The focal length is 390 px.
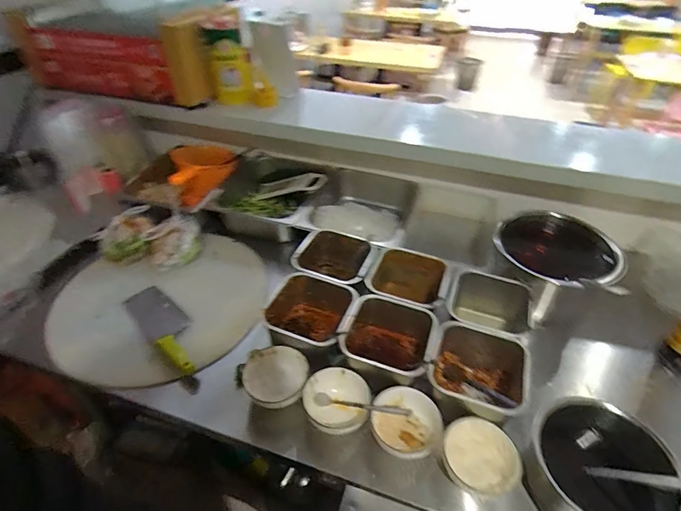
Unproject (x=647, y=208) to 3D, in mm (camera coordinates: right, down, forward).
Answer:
(786, -120, 988)

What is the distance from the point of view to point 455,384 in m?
0.738

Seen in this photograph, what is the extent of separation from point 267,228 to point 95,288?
43.2 centimetres

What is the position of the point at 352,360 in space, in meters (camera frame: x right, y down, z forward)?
(0.021, 0.185, 0.688)

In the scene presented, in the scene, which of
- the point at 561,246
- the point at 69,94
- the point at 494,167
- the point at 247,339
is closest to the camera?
the point at 247,339

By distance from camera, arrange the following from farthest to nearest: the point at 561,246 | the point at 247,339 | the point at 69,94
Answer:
the point at 69,94
the point at 561,246
the point at 247,339

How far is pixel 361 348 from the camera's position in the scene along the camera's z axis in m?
0.798

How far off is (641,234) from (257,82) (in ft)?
3.955

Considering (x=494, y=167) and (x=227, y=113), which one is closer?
(x=494, y=167)

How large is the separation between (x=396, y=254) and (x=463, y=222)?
0.307 metres

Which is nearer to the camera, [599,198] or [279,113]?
[599,198]

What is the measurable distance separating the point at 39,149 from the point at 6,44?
32.9cm

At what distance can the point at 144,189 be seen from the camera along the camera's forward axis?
116.3cm

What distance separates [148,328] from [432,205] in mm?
839

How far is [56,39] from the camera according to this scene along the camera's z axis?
115.0 centimetres

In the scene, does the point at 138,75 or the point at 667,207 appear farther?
the point at 138,75

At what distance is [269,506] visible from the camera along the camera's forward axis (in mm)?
1087

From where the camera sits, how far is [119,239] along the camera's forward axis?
995 millimetres

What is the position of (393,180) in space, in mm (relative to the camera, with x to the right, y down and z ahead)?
(162, -228, 1188)

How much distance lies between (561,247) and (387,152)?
51.8cm

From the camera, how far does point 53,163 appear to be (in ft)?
3.976

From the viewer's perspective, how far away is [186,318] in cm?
86.9

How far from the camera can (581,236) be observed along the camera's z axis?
0.908 m
